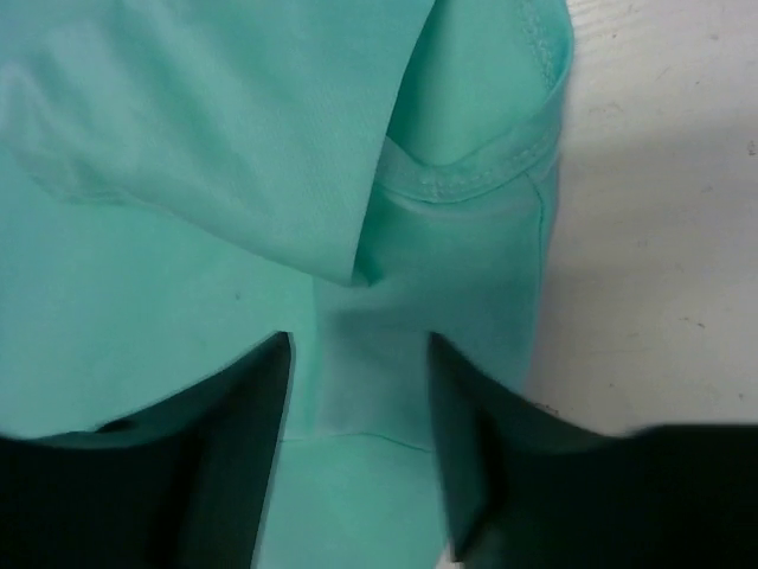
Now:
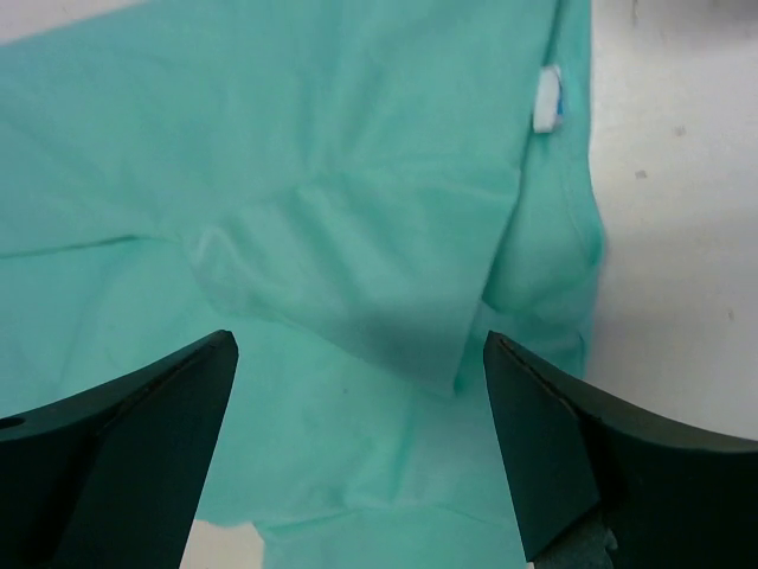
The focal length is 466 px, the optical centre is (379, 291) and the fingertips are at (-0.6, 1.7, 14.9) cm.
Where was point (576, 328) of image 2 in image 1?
[531, 182]
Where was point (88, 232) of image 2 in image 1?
out of view
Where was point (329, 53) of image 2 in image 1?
out of view
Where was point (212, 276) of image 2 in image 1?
[26, 144]
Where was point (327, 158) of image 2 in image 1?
out of view
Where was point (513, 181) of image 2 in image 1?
out of view
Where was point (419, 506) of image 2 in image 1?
[338, 436]
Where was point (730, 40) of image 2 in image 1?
out of view
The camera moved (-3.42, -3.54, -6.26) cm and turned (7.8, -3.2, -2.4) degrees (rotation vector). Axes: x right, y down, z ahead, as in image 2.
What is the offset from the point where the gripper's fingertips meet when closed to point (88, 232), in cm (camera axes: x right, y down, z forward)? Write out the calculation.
In image 1: out of view, so can't triangulate
Estimated depth ≈ 30.0 cm
Right of the camera ≈ -19.0 cm
Down from the camera ≈ -3.8 cm
Offset = (right, down, depth) − fingertips = (-19.0, -3.8, 30.0) − (-0.6, 1.7, 14.9) = (-18.4, -5.5, 15.1) cm
Is that point where the fingertips would close? no
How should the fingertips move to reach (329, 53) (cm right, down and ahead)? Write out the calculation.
In image 1: out of view, so can't triangulate
Estimated depth ≈ 23.2 cm
Right of the camera ≈ -2.5 cm
Down from the camera ≈ -12.0 cm
Offset = (right, down, depth) − fingertips = (-2.5, -12.0, 23.2) − (-0.6, 1.7, 14.9) = (-1.9, -13.7, 8.3) cm
Is that point where the fingertips would close? no
